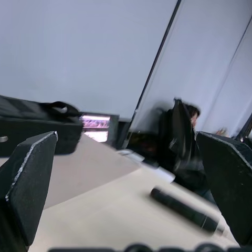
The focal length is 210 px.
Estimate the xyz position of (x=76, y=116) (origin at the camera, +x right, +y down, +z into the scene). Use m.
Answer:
(-0.144, -0.027, 0.594)

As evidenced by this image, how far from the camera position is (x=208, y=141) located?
0.097 m

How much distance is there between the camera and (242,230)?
0.072m

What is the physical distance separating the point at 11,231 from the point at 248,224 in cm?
7.5

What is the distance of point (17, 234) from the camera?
0.204 ft

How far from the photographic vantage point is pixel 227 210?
7.9 cm

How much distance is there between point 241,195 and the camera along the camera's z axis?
0.238 feet

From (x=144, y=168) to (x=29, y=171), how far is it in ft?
2.305

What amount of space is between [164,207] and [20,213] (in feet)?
1.711

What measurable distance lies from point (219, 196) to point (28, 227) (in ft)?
0.236

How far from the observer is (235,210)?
7.5cm

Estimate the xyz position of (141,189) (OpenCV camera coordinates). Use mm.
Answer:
(43, 178, 587)

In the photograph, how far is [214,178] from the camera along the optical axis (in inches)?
3.48

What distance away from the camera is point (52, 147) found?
95mm

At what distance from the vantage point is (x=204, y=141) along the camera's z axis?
0.328 feet

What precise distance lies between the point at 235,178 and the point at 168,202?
1.619ft

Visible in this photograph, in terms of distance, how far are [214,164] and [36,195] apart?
0.236ft

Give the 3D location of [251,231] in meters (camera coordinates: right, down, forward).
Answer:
(0.040, 0.034, 0.068)
